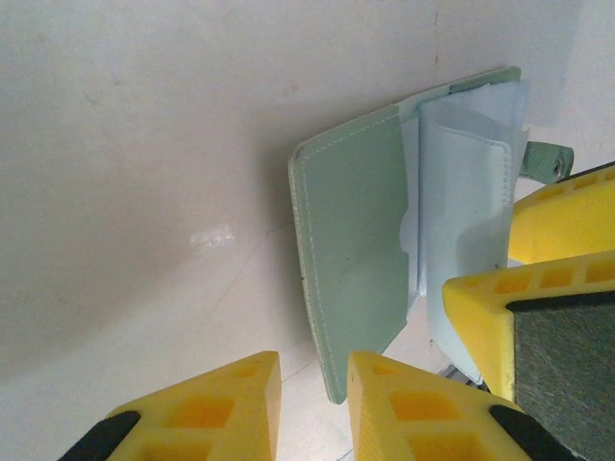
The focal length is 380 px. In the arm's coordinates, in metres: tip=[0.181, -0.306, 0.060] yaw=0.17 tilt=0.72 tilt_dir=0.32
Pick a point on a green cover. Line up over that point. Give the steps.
Green cover: pixel (356, 240)
Spot straight below the gripper: (226, 301)
Offset right in the image ≈ 0.048 m
Offset up in the image ≈ 0.012 m
Image right, in the arm's axes = (cos(yaw), sin(yaw)) = (cos(0.17), sin(0.17)) = (0.986, 0.169)
Image up, in the arm's axes = (-sin(yaw), cos(yaw)) = (-0.169, 0.986)
Move = offset right · image right + offset up · image up = 0.048 · (0.986, 0.169) + 0.012 · (-0.169, 0.986) = (0.045, 0.020) m
Goal = tip + move = (0.181, -0.306) + (0.045, 0.020) = (0.226, -0.286) m
Length of the move = √(0.045² + 0.020²) = 0.049 m
Lined up before the move (within 0.02 m)? 0.049 ≥ 0.02, so no
